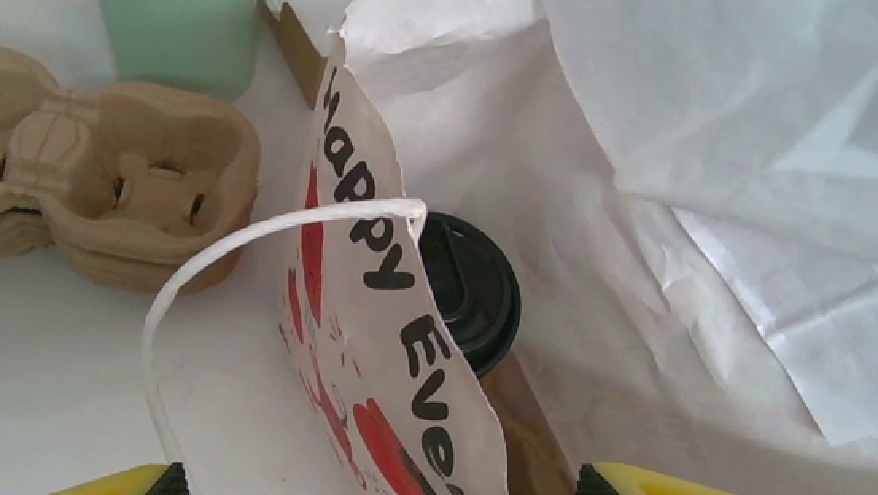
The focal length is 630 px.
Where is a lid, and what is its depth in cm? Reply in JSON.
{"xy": [473, 279], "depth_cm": 29.7}
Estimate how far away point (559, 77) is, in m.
0.247
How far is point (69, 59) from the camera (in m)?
0.457
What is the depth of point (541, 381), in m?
0.358
